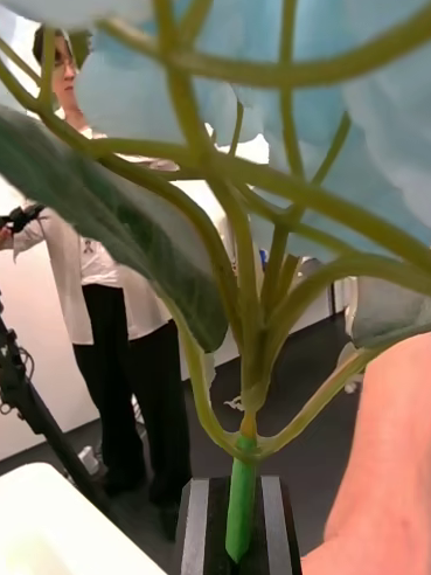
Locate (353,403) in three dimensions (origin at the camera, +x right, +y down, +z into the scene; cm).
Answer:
(73.4, 61.7, 245.8)

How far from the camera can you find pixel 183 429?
180.8 centimetres

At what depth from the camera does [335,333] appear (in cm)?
342.3

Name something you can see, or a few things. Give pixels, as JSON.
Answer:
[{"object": "blue flower", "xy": [303, 62]}]

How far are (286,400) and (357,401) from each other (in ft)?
1.259

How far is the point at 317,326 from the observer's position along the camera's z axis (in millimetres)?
3604

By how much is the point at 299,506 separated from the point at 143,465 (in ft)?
2.221

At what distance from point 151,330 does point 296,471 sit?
92.9 centimetres

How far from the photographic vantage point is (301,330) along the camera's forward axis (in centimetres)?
356.2

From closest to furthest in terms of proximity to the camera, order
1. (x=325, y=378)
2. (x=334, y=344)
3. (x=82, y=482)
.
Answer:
(x=82, y=482)
(x=325, y=378)
(x=334, y=344)

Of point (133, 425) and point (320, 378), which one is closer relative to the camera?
point (133, 425)

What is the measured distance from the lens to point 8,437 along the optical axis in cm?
235.5

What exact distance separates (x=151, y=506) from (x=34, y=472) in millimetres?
1081

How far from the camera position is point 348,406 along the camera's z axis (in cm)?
243.7

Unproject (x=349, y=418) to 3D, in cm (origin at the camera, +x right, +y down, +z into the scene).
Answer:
(67.2, 65.6, 231.4)

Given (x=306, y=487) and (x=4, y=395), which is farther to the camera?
(x=306, y=487)

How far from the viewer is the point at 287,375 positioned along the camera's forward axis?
287.1 cm

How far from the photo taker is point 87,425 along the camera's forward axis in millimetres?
2531
